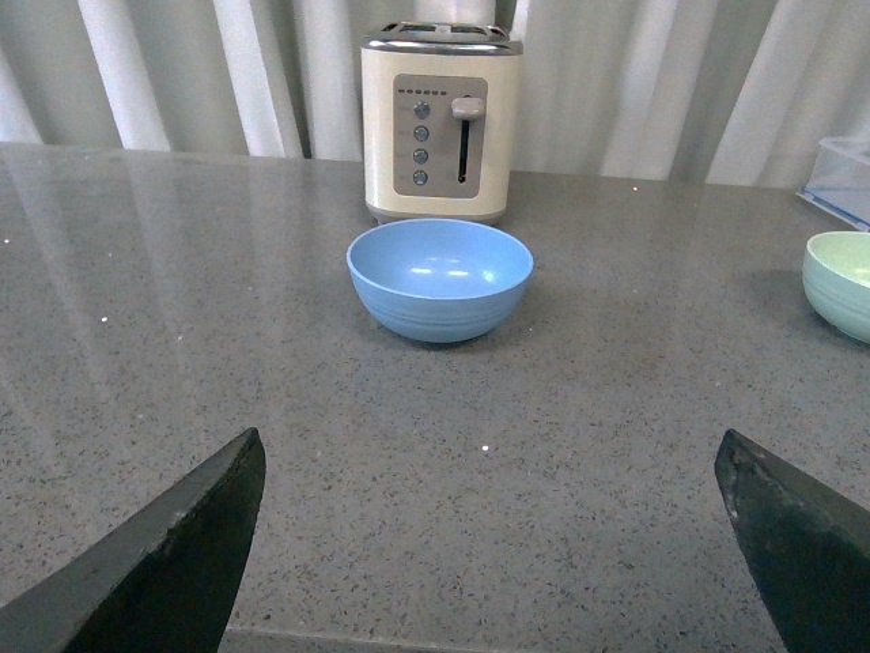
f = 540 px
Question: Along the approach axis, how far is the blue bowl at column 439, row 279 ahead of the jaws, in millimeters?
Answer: 348mm

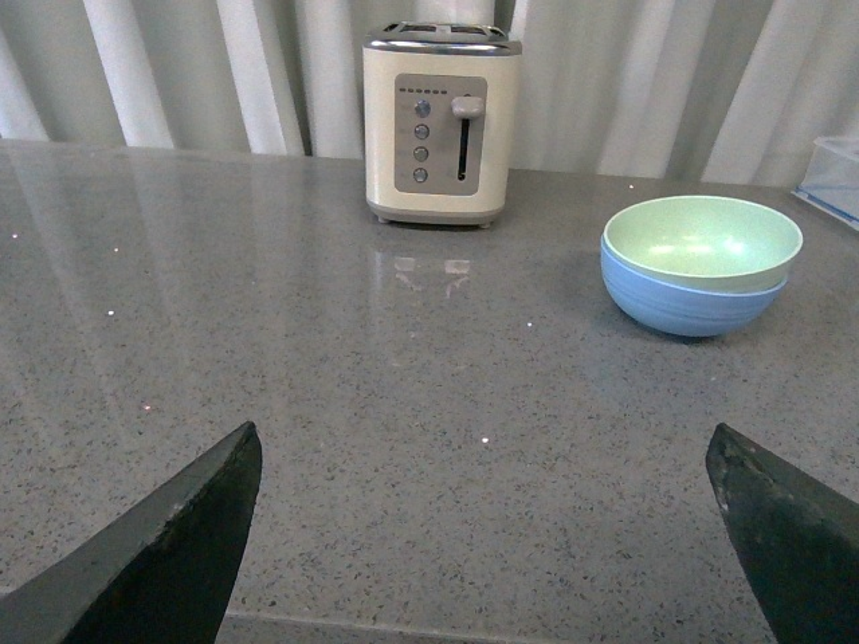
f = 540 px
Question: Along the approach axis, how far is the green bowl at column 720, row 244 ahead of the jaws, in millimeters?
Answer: 341mm

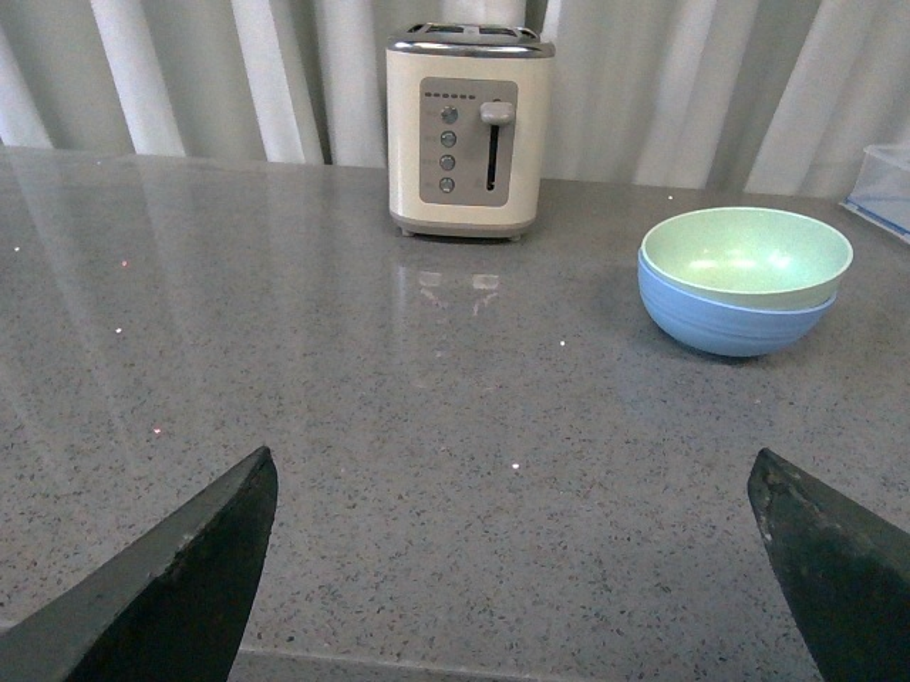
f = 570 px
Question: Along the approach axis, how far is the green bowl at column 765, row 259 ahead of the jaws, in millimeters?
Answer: 341mm

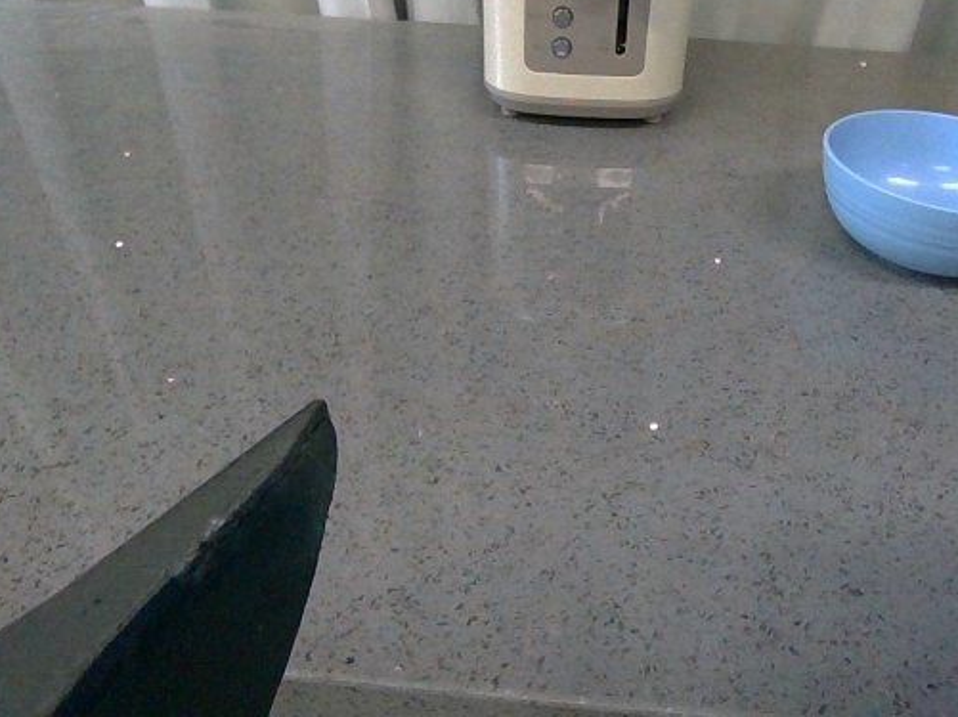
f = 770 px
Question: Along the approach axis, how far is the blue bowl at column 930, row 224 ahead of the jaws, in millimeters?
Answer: 255mm

